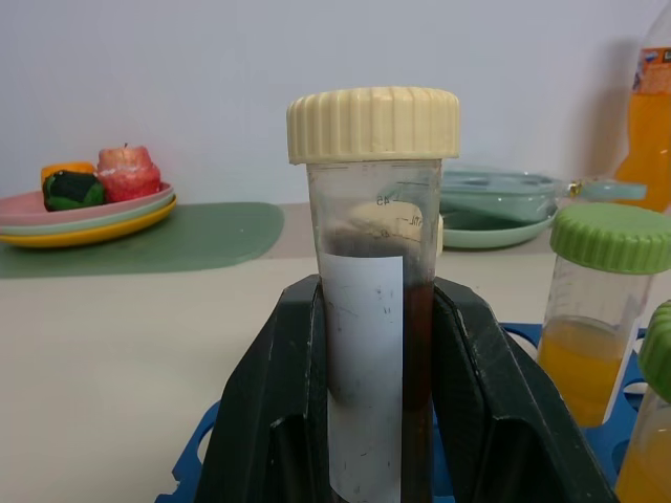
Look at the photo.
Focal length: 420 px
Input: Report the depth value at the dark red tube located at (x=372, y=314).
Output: The dark red tube located at (x=372, y=314) sits about 7.9 centimeters away.
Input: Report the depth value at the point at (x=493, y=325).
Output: The point at (x=493, y=325) sits about 7.1 centimeters away.
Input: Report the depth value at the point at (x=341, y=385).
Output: The point at (x=341, y=385) sits about 8.5 centimeters away.
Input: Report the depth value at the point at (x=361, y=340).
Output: The point at (x=361, y=340) sits about 8.0 centimeters away.
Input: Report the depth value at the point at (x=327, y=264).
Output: The point at (x=327, y=264) sits about 8.3 centimeters away.
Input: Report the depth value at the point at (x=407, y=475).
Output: The point at (x=407, y=475) sits about 8.7 centimeters away.
